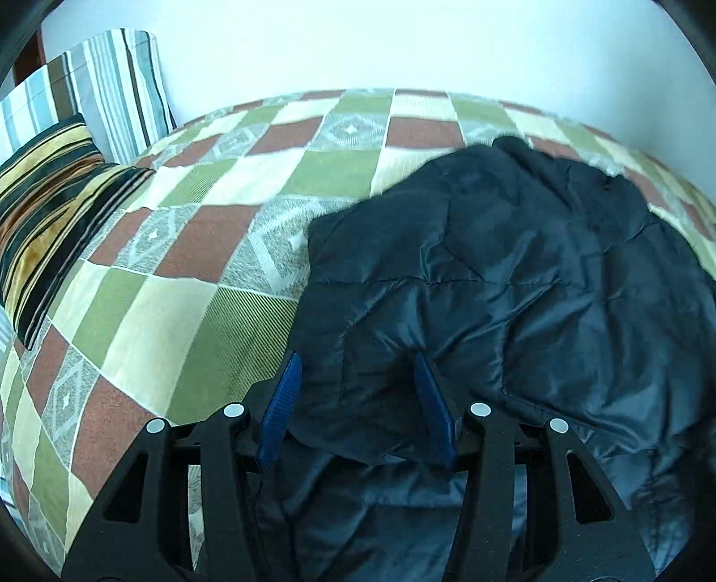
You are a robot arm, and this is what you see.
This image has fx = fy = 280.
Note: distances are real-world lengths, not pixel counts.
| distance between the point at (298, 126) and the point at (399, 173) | 21.9cm |
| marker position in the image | Not in view |
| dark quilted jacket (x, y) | (515, 278) |
